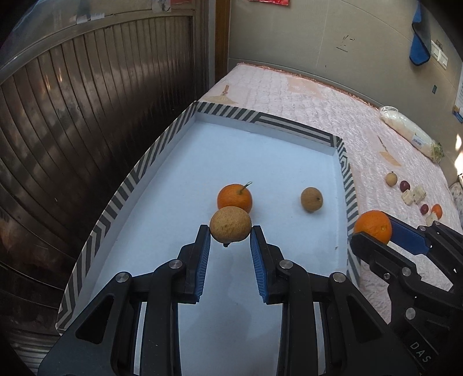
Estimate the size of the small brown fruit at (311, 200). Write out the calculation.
True size ≈ 2.7 cm
Opposite edges: (311, 186), (311, 213)
Size in the image = 213 - 186 = 27 px
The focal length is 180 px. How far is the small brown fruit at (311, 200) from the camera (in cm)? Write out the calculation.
Distance = focal length * true size / size in the image = 180 * 2.7 / 27 = 18.0 cm
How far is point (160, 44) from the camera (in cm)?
30.1
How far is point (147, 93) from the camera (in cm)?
34.4
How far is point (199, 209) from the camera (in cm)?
17.4
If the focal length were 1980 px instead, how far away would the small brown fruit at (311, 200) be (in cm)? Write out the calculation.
Distance = focal length * true size / size in the image = 1980 * 2.7 / 27 = 198.0 cm
